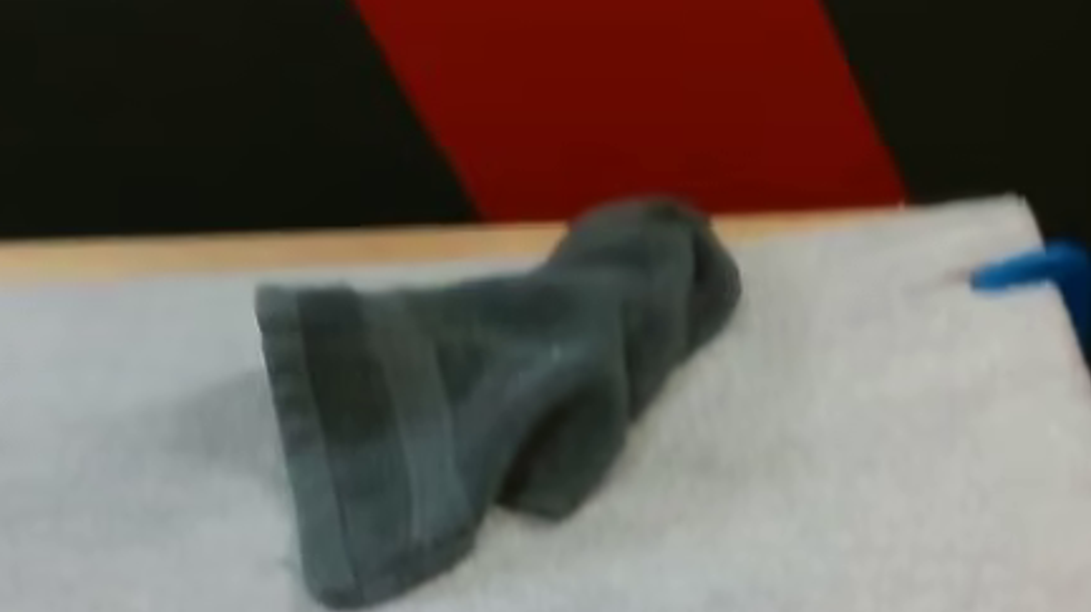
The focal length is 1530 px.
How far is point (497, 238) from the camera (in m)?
0.778
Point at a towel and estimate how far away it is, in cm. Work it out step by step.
Location: (429, 404)
Opposite edges: (285, 453), (687, 356)
Size in the image = sqrt((687 - 285)**2 + (453 - 356)**2) = 414 px
Actual size ~ 17.7 cm
Distance from the camera = focal length * actual size / size in the image = 1530 * 17.7 / 414 = 65.4 cm
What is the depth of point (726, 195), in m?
0.896
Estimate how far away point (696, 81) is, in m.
0.858
